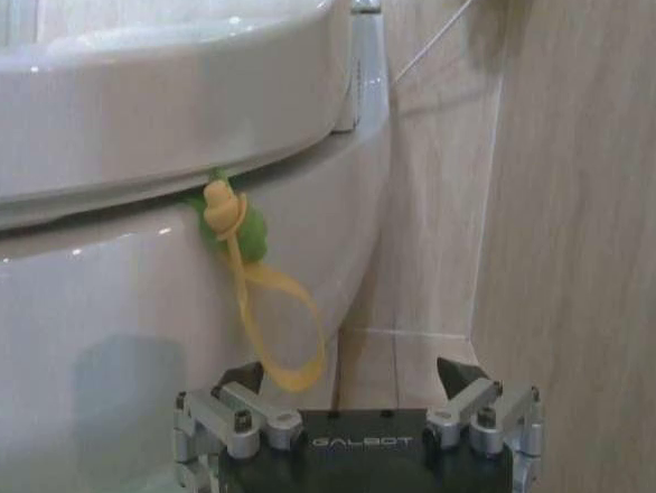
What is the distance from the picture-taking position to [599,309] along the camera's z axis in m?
0.372

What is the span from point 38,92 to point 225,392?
119mm

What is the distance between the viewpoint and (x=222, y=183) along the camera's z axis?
19.6cm

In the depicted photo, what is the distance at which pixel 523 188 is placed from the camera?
22.90 inches

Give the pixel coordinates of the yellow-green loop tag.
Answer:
[270, 322]

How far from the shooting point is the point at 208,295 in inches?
8.44

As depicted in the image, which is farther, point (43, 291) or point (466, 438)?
point (43, 291)

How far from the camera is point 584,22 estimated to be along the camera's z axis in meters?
0.441

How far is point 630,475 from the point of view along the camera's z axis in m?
0.313

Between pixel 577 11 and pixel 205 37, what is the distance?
1.619 ft

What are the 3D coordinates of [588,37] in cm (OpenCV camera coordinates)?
(31.4, -18.9, 43.1)

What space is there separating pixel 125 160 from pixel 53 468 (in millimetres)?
132

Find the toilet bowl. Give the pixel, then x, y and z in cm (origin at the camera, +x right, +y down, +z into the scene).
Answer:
[144,322], at (-9.8, 3.0, 19.7)

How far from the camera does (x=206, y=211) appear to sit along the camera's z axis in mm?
199

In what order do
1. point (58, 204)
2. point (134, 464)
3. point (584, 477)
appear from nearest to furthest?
1. point (58, 204)
2. point (134, 464)
3. point (584, 477)

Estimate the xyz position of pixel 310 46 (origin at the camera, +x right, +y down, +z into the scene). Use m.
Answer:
(-0.012, -0.108, 0.265)

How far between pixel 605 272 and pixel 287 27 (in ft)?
1.199

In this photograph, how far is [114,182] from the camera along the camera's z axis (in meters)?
0.173

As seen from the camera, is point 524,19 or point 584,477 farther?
point 524,19
